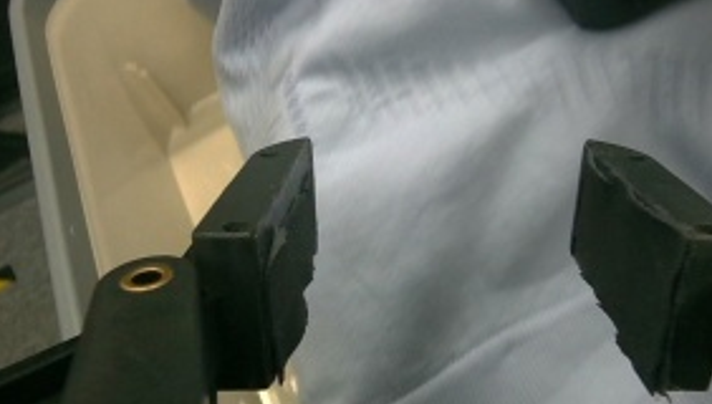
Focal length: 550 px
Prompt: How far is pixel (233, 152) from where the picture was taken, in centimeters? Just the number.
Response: 25.1

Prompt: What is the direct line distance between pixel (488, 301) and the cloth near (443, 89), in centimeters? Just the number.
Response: 5.8

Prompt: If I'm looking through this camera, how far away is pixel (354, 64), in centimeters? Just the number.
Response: 13.3

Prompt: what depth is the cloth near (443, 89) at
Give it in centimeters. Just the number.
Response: 13.9

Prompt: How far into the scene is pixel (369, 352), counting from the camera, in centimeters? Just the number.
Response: 13.9

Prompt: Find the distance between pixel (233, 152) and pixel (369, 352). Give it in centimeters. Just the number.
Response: 14.0

